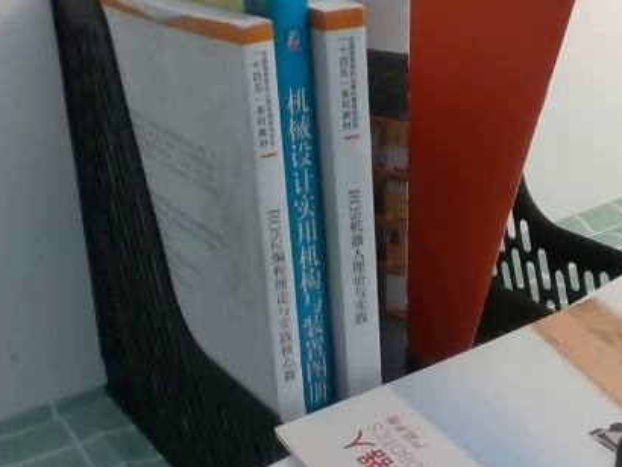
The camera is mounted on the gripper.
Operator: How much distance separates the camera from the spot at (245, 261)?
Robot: 390 mm
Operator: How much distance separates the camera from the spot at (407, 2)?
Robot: 383 mm
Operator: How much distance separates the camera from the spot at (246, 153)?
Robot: 362 mm
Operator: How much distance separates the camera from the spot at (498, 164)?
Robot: 460 mm
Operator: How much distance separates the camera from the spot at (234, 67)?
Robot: 350 mm
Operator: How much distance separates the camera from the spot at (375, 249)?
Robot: 400 mm
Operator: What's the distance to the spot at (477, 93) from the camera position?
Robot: 472 mm
